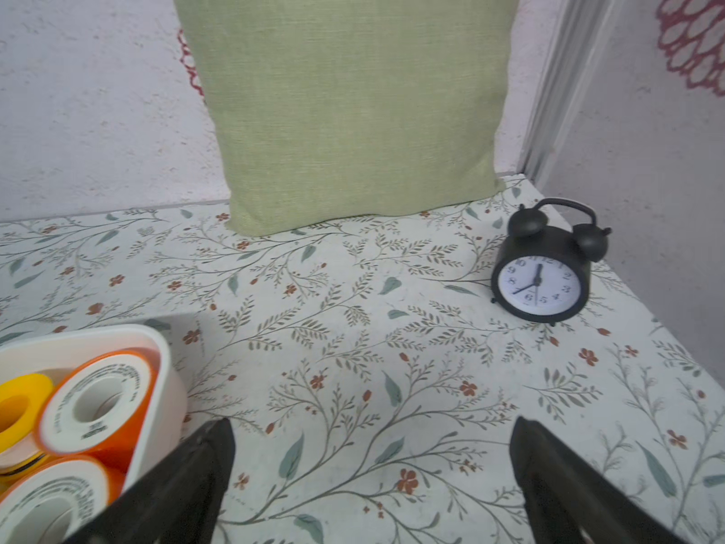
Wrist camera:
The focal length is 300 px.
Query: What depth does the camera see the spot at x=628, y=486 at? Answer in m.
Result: 0.225 m
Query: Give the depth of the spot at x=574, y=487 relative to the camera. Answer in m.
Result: 0.071 m
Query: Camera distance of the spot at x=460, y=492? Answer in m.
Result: 0.227 m
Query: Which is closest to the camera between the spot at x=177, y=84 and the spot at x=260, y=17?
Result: the spot at x=260, y=17
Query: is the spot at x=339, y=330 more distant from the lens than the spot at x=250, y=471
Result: yes
